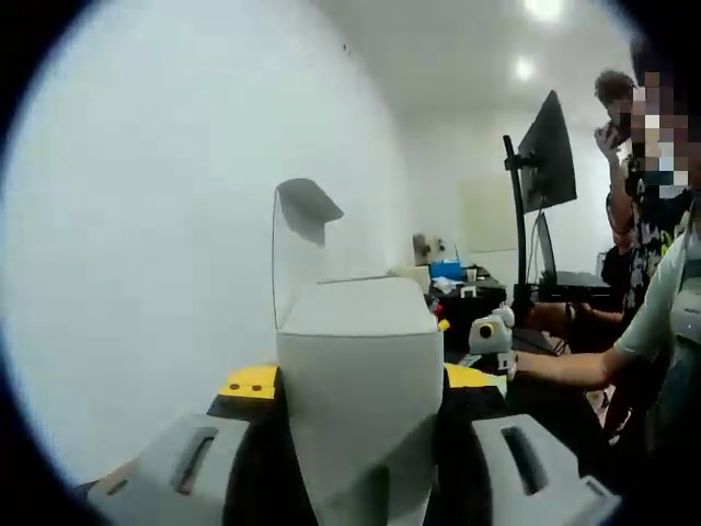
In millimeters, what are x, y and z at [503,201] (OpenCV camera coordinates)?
(1494, -620, 1950)

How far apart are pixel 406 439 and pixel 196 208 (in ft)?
1.434

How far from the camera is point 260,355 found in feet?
1.489

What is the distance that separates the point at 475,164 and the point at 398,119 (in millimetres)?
939

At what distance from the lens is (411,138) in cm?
221.5

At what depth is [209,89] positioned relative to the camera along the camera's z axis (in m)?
0.319

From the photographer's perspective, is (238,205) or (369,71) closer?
(238,205)

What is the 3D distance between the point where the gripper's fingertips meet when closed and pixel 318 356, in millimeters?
42

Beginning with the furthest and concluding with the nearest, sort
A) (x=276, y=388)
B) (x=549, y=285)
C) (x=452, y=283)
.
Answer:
(x=452, y=283) → (x=549, y=285) → (x=276, y=388)

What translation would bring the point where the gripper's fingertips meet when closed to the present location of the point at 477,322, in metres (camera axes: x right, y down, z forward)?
(0.217, 0.055, 0.236)

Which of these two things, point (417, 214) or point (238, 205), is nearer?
point (238, 205)

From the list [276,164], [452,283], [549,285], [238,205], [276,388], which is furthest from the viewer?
[452,283]

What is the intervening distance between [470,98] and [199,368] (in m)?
2.756

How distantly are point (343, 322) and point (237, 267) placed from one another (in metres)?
0.406

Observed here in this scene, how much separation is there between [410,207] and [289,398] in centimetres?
222.5

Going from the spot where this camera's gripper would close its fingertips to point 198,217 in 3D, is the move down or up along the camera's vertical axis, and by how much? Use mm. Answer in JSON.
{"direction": "up", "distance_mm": 131}

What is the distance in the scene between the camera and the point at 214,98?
337 mm

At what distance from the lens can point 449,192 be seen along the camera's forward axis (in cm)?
216.1

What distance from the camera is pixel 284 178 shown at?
571mm

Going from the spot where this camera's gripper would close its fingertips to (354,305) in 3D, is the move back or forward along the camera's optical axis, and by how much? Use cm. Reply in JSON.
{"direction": "back", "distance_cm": 1.9}

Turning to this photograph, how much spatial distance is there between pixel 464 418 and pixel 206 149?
0.513m

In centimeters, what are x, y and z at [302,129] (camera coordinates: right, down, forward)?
(-16.5, -42.2, 64.4)

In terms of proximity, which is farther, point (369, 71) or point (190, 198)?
point (369, 71)

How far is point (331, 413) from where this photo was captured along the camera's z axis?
0.083 m

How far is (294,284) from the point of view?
23.12 inches

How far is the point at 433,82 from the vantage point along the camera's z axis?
1.577 m

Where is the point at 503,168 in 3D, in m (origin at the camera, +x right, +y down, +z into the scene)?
(1.524, -0.970, 1.902)
